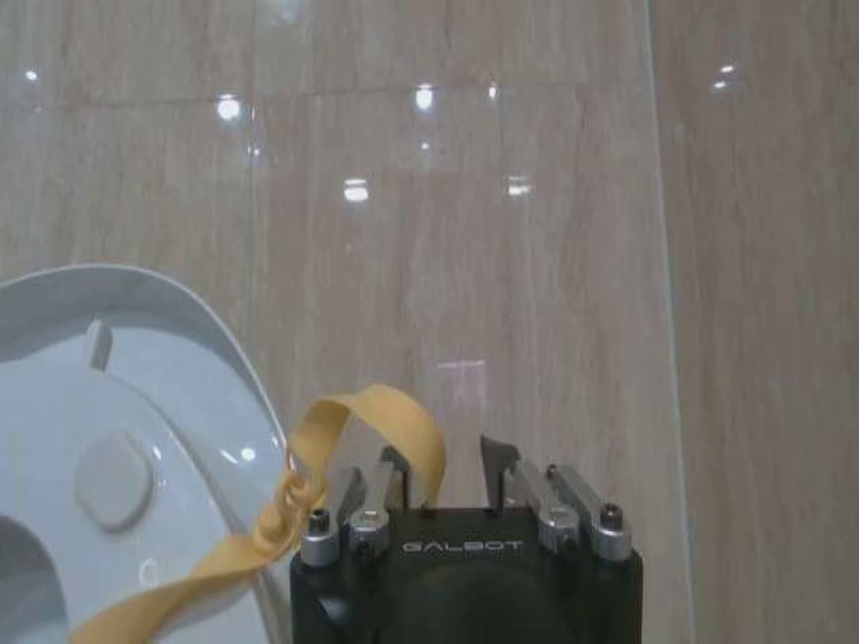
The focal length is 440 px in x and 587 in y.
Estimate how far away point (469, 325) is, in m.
0.468
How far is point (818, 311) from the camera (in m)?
0.314
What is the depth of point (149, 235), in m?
0.495
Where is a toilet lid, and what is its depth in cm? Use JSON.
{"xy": [122, 443], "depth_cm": 19.3}
